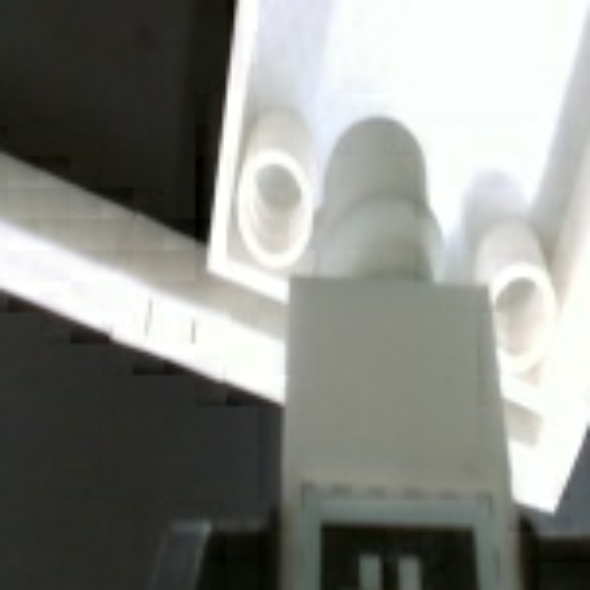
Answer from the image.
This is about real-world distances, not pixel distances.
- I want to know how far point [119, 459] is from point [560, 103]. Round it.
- About 25 cm.
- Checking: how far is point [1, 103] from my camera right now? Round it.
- About 29 cm.
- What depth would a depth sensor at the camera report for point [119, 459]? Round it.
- About 35 cm.
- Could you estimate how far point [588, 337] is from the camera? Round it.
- About 28 cm.
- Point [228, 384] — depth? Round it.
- About 33 cm.
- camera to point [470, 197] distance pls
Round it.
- About 29 cm.
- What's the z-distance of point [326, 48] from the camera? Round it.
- About 27 cm.
